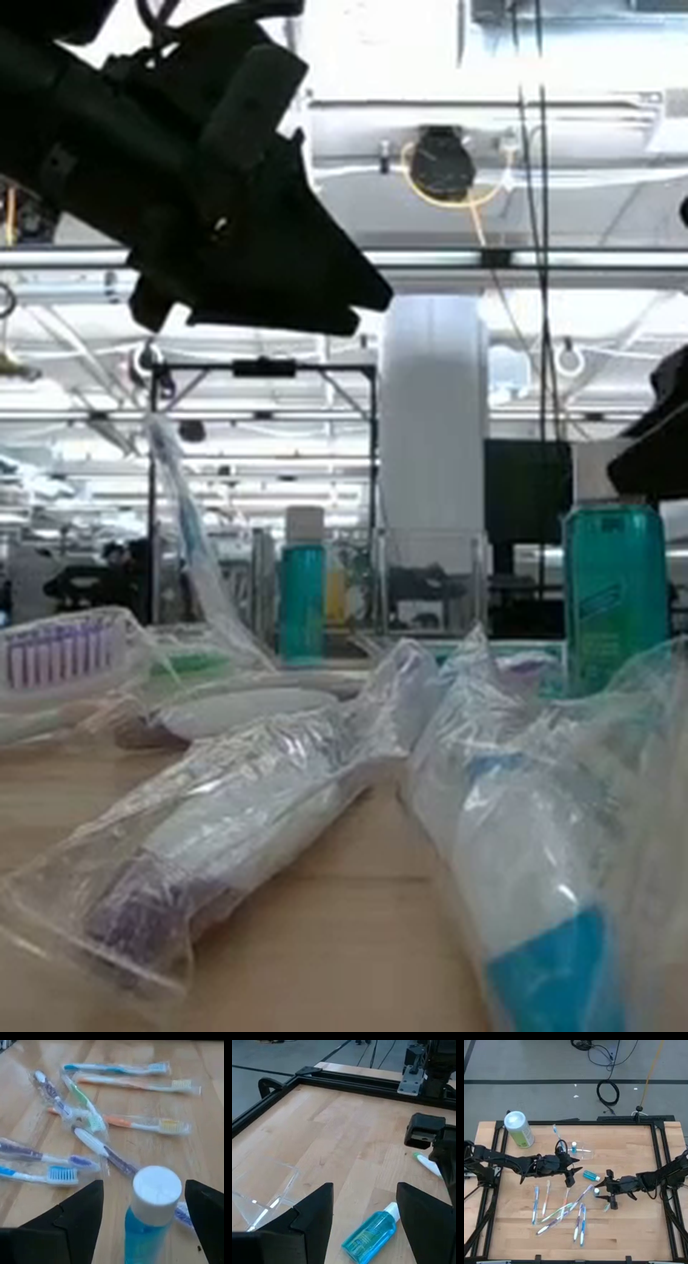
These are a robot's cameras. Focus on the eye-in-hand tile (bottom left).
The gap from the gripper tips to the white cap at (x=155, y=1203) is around 2.4 centimeters.
